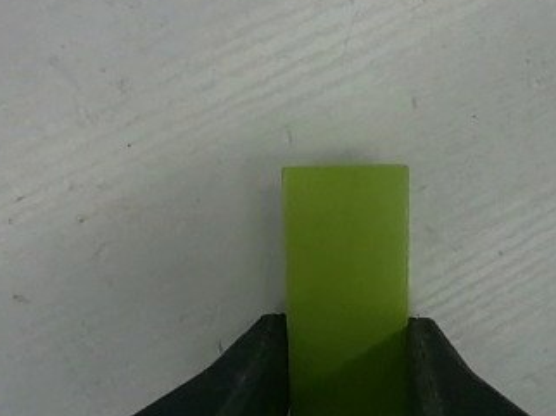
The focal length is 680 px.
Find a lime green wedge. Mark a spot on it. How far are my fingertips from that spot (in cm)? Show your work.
Where the fingertips would meet: at (341, 366), depth ≈ 14.8 cm
Lime green wedge: at (346, 214), depth ≈ 13.6 cm
Forward = object depth − fingertip depth = 13.6 − 14.8 = -1.2 cm
Right of the fingertips ≈ 0.2 cm
Down from the fingertips ≈ -3.3 cm
Total distance = √(forward² + right² + down²) = √((-1.2)² + 0.2² + (-3.3)²) = 3.5 cm
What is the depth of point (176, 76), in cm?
13.9
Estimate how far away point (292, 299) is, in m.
0.138
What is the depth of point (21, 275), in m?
0.141
